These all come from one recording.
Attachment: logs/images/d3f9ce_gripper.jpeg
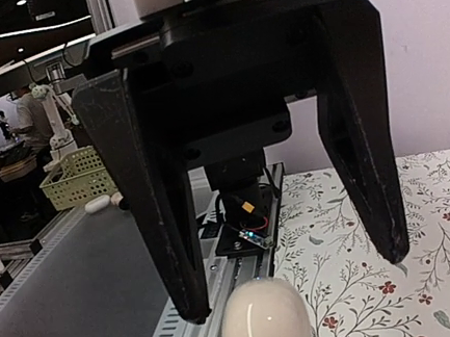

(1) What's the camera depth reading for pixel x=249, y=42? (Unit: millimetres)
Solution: 110 mm
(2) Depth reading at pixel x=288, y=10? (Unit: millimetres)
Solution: 102 mm
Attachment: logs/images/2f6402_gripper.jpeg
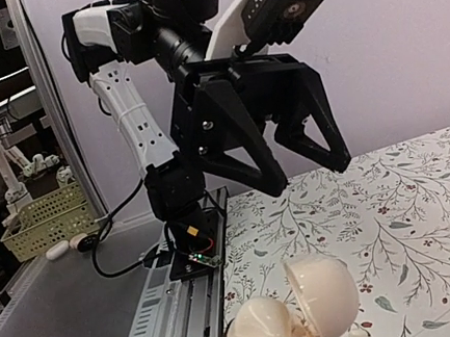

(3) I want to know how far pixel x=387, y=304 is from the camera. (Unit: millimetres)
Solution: 318 mm
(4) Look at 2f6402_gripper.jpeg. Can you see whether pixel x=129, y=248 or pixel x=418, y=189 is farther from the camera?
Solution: pixel x=129, y=248
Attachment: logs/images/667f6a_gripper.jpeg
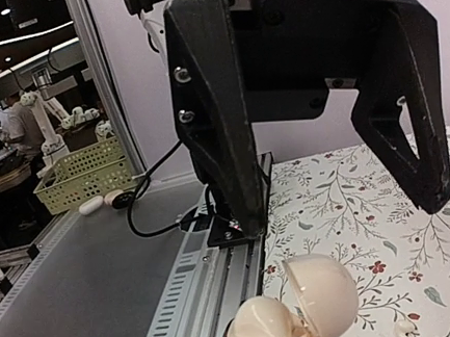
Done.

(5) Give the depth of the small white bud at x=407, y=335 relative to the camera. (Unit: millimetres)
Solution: 259 mm
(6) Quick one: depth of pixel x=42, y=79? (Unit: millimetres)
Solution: 824 mm
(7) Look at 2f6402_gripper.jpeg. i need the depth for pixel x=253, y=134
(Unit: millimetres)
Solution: 207 mm
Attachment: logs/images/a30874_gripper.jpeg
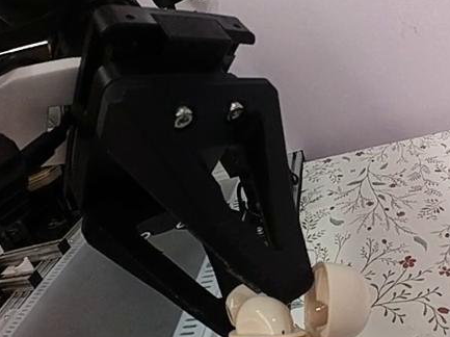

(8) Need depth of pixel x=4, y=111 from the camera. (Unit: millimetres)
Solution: 100 mm
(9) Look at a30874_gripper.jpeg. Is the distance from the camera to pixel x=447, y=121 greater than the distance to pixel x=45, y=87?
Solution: yes
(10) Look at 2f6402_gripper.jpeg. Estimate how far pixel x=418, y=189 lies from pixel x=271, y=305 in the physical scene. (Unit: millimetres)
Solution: 503 mm
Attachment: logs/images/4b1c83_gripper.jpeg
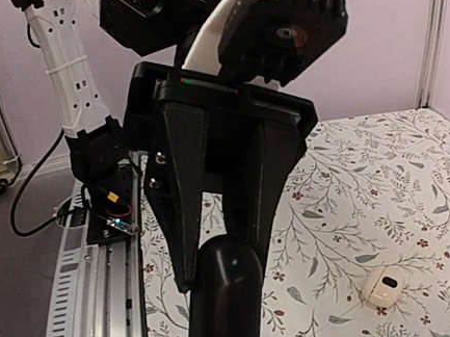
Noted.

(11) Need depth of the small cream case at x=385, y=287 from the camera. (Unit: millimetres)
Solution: 355 mm
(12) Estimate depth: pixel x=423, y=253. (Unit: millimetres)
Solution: 412 mm
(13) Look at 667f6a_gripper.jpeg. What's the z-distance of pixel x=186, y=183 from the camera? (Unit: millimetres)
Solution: 755 mm
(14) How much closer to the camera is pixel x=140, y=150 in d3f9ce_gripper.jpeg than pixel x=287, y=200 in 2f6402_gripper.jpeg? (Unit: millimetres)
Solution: 526 mm
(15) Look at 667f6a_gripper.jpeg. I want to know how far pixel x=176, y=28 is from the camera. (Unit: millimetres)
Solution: 106 mm
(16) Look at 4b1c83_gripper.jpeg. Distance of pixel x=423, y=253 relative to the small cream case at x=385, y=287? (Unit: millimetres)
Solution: 104 mm
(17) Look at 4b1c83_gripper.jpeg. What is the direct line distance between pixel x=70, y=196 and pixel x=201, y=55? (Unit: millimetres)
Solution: 526 mm
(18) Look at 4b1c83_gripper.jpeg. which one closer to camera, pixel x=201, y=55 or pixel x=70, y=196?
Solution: pixel x=201, y=55
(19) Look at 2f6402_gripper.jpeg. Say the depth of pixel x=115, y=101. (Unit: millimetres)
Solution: 525 mm
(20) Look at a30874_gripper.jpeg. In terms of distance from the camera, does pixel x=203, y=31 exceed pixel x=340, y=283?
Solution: yes
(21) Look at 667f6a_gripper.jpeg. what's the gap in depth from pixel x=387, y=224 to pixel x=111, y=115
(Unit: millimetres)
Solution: 338 mm
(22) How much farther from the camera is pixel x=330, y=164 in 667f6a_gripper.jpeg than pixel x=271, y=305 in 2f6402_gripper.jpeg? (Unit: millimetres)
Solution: 541 mm
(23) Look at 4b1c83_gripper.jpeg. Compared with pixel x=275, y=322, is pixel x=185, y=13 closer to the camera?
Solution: yes
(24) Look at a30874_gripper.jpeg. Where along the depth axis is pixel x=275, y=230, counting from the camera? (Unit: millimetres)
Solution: 107 mm
